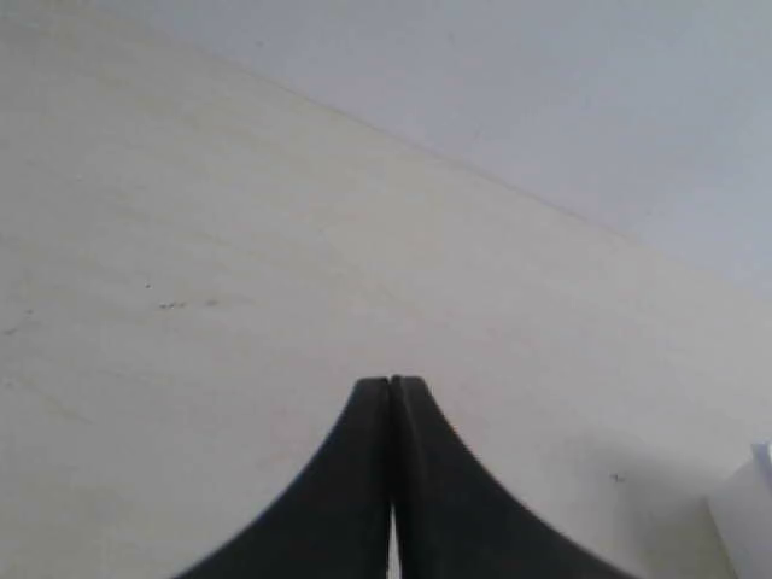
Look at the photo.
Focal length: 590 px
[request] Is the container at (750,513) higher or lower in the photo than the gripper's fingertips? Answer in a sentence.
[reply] The container at (750,513) is lower in the photo.
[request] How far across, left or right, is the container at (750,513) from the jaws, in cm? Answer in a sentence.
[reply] To be in line with the container at (750,513), the fingertips should slide 24.5 centimetres to the right.
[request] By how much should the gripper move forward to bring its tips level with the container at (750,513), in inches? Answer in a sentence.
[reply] In the pointing direction, the distance still to close between the jaws and the container at (750,513) is 8.6 inches.
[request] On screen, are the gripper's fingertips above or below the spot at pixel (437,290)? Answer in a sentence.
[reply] In the picture, the gripper's fingertips are below the spot at pixel (437,290).
